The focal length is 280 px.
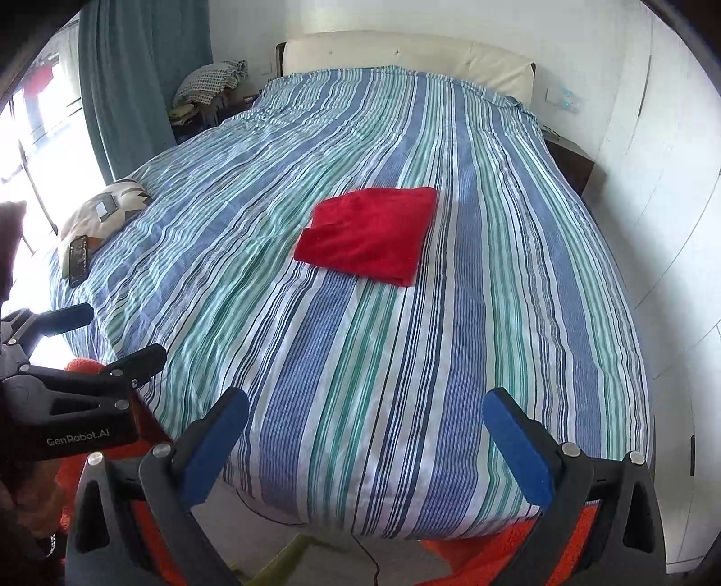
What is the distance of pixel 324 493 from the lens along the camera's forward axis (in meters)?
0.276

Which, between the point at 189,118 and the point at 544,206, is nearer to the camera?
the point at 544,206

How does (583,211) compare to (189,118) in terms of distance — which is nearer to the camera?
(583,211)

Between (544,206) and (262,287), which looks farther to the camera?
(544,206)

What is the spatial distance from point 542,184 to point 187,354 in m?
0.960

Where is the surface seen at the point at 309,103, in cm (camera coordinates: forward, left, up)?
(115.1, 29.5, 111.0)

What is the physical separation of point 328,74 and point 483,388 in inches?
70.43

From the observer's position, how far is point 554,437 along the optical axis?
274mm

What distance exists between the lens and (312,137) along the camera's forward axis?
83.7 centimetres

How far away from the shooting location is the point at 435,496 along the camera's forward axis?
25.5cm

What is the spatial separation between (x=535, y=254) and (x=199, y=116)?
2.400 m

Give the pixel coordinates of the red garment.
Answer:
(370, 235)

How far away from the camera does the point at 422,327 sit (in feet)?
1.219

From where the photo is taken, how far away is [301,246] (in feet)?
1.416

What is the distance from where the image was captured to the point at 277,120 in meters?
1.044

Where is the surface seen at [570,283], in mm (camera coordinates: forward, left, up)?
(414, -383, 53)

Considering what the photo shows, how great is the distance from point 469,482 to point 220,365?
1.144 feet

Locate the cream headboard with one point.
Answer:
(405,56)

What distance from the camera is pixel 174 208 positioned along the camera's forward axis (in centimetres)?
57.2
